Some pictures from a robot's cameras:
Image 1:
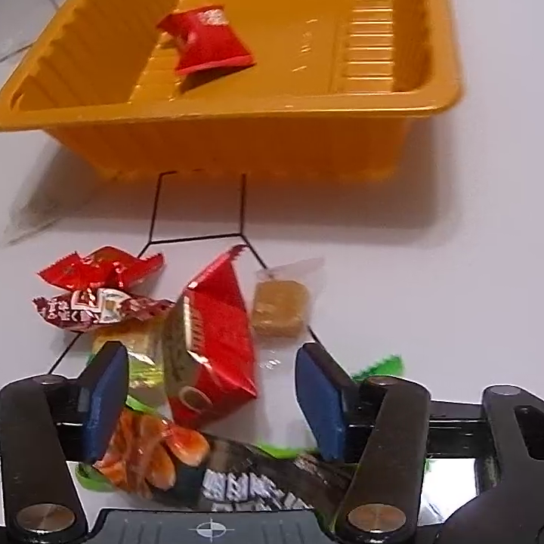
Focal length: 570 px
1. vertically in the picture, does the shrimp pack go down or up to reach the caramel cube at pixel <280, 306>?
Up
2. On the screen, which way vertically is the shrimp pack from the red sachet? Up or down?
Down
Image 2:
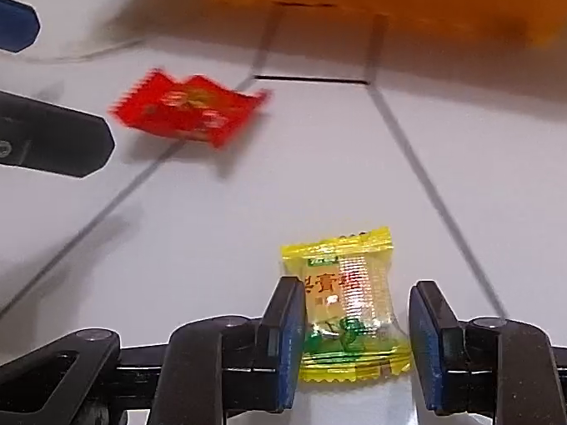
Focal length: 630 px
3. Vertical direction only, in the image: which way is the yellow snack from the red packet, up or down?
Down
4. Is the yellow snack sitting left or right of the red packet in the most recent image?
Right
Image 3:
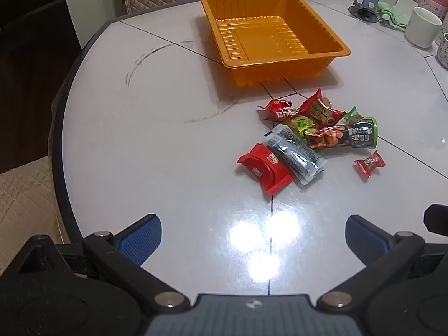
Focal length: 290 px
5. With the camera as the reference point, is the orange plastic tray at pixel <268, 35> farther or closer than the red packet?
Farther
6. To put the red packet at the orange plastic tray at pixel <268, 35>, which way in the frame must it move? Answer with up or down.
Up
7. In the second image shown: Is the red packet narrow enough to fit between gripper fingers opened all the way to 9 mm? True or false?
False
